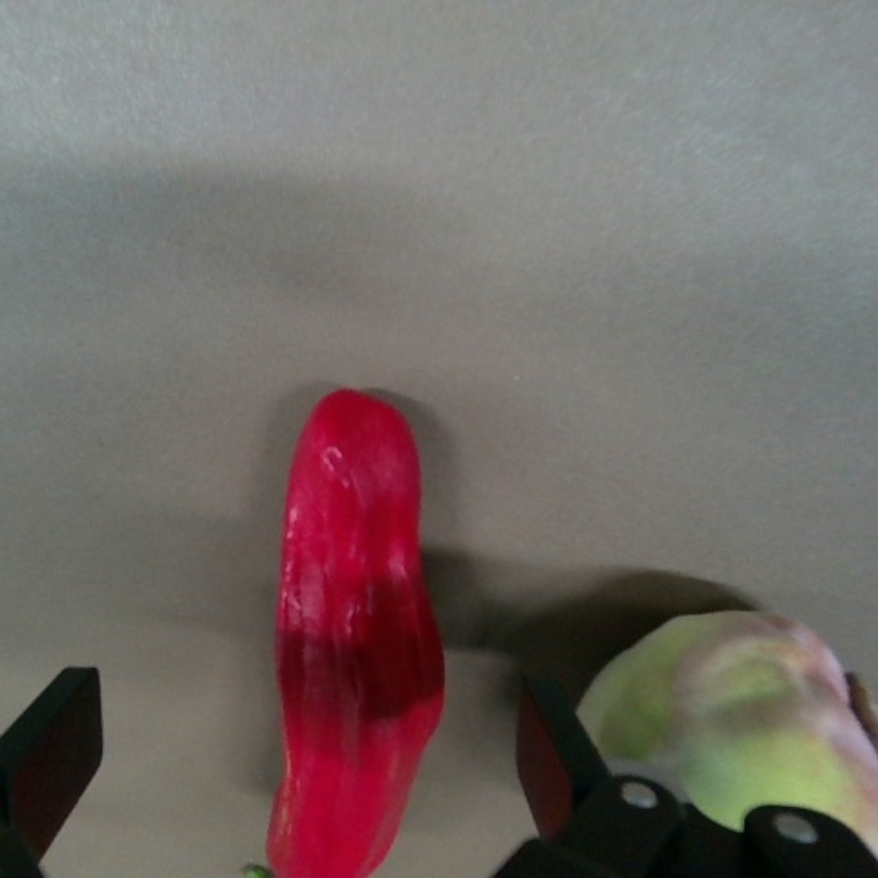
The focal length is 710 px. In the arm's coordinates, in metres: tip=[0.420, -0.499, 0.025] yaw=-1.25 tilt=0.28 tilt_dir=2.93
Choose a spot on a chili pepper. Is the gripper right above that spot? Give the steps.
Chili pepper: pixel (353, 630)
Spot straight below the gripper: (310, 714)
Gap right in the image ≈ 0.010 m
Gap up in the image ≈ 0.022 m
Image right, in the arm's axes = (cos(yaw), sin(yaw)) = (cos(-1.25), sin(-1.25)) = (0.315, -0.949)
Image up, in the arm's axes = (-sin(yaw), cos(yaw)) = (0.949, 0.315)
Move = gap right * image right + gap up * image up = 0.010 * (0.315, -0.949) + 0.022 * (0.949, 0.315) = (0.024, -0.003) m
Goal = tip + move = (0.420, -0.499) + (0.024, -0.003) = (0.444, -0.502) m
Length of the move = sqrt(0.024^2 + (-0.003)^2) = 0.024 m
Lined up (within 0.02 m)? 0.024 >= 0.02, so no
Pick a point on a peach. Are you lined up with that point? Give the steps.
Peach: pixel (752, 721)
Spot straight below the gripper: (310, 714)
Gap right in the image ≈ 0.089 m
Gap up in the image ≈ 0.019 m
Image right, in the arm's axes = (cos(yaw), sin(yaw)) = (cos(-1.25), sin(-1.25)) = (0.315, -0.949)
Image up, in the arm's axes = (-sin(yaw), cos(yaw)) = (0.949, 0.315)
Move = gap right * image right + gap up * image up = 0.089 * (0.315, -0.949) + 0.019 * (0.949, 0.315) = (0.046, -0.078) m
Goal = tip + move = (0.420, -0.499) + (0.046, -0.078) = (0.466, -0.577) m
Length of the move = sqrt(0.046^2 + (-0.078)^2) = 0.091 m
Lined up (within 0.02 m)? 0.091 >= 0.02, so no
